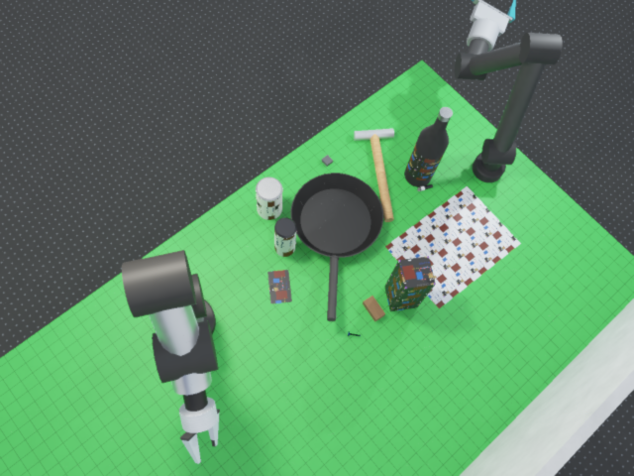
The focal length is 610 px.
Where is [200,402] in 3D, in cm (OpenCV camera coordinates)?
(-22.0, 31.0, 114.9)

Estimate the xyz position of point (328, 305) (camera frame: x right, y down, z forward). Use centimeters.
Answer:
(2.7, 16.1, 144.7)

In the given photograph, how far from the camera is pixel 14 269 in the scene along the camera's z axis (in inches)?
93.52

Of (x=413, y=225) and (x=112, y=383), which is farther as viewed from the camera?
(x=413, y=225)

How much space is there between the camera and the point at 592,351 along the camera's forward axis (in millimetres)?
1407

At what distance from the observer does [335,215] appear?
160.5cm

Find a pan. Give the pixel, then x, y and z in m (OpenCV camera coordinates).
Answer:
(337, 221), at (0.053, -0.043, 1.599)

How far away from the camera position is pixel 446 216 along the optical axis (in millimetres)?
1628

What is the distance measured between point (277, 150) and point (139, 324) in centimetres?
134.8

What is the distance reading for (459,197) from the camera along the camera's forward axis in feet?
5.422

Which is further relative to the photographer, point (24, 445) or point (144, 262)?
point (24, 445)

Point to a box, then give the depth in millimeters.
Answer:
(409,284), 1347 millimeters

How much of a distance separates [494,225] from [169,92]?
5.573ft

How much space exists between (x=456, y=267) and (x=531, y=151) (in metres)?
1.383

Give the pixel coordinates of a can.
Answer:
(284, 237)

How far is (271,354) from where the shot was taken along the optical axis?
1.460 metres

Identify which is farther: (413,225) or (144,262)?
(413,225)

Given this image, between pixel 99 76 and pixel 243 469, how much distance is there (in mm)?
2027

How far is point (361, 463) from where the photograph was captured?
4.521 ft

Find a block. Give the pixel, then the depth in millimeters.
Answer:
[373, 308], 1497 millimeters

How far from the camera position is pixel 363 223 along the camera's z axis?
160.1cm
